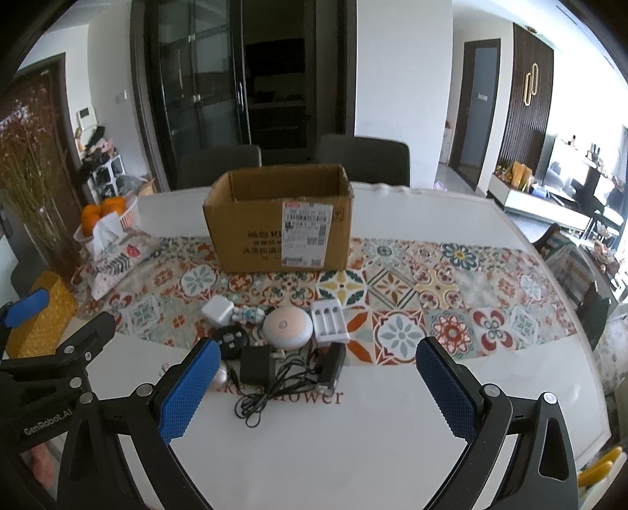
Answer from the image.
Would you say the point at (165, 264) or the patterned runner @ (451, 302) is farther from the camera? the point at (165, 264)
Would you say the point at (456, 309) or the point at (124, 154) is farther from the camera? the point at (124, 154)
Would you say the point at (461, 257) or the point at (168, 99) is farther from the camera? the point at (168, 99)
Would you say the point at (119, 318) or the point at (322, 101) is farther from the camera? the point at (322, 101)
